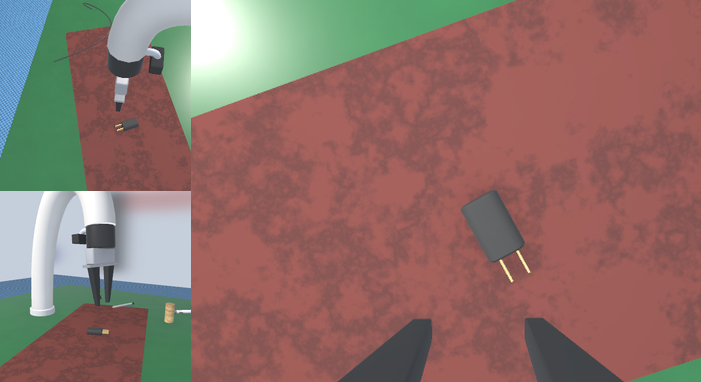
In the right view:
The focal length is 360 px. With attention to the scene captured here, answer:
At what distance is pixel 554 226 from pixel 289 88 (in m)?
0.20

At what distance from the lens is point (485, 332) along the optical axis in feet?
0.82

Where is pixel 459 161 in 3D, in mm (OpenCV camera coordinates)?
(9, -20, 243)

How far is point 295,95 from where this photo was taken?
0.25 m

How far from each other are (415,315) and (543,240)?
0.338ft

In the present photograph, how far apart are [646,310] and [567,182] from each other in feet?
0.34

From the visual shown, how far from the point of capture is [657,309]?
0.778ft

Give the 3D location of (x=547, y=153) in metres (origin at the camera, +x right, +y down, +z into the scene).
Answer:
(0.069, -0.026, 0.237)

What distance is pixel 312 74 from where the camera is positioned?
0.25 metres

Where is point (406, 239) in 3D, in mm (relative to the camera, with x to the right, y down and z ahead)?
(-27, 33, 250)

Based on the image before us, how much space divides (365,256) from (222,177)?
4.36 inches

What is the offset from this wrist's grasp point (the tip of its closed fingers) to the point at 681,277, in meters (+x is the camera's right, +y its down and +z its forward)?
(0.148, 0.000, 0.080)

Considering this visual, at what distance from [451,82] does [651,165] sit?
145mm

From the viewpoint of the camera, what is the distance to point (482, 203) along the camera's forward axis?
22.8cm

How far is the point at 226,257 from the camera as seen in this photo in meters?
0.26

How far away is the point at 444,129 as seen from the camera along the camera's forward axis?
0.24 metres

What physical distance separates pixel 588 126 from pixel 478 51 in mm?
89

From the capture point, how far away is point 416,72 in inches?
9.53

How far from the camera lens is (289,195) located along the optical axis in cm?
25.5
